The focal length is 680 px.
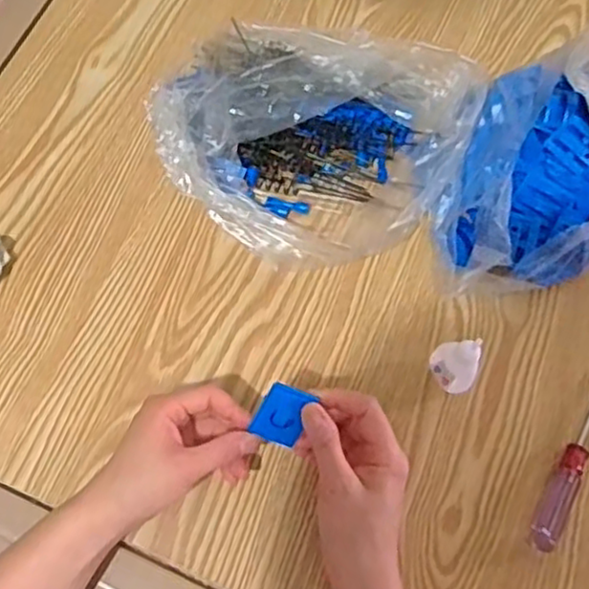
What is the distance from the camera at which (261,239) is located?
554mm

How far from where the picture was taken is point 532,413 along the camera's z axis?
0.545 metres

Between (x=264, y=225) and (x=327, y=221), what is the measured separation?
6.7 cm

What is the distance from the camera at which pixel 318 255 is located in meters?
0.579

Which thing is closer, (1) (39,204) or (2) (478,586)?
(2) (478,586)

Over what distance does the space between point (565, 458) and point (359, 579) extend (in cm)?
19.0

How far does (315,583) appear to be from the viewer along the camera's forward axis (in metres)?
0.483

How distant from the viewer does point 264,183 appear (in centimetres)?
59.4

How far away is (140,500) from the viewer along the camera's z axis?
1.422 ft

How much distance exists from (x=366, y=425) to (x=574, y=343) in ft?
0.677

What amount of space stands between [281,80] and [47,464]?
0.366 m

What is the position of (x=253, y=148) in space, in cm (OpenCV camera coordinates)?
(-3.8, -12.9, 59.3)

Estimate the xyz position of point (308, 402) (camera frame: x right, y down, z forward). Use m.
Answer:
(0.007, 0.070, 0.460)

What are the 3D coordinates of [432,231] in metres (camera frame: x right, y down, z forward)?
(0.111, -0.054, 0.583)

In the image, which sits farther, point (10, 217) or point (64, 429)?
point (10, 217)

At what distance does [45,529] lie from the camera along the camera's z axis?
16.85 inches

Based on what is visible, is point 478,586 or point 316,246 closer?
point 478,586

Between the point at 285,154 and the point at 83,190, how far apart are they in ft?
0.601

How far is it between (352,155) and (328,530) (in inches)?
12.65

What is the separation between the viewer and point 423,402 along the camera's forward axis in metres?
0.540

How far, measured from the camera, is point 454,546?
505 mm
